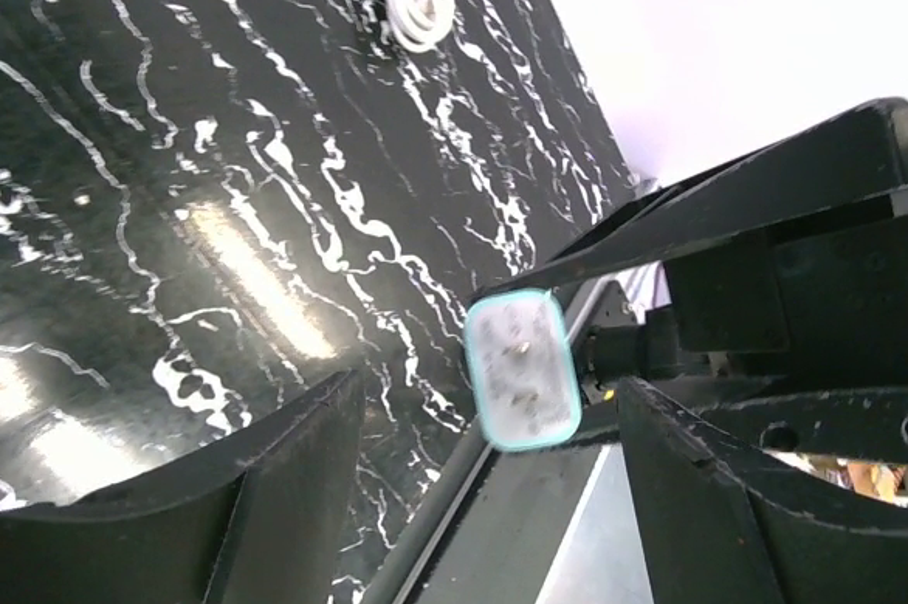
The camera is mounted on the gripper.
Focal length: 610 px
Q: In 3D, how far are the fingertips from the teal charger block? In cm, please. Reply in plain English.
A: 1.8 centimetres from the fingertips.
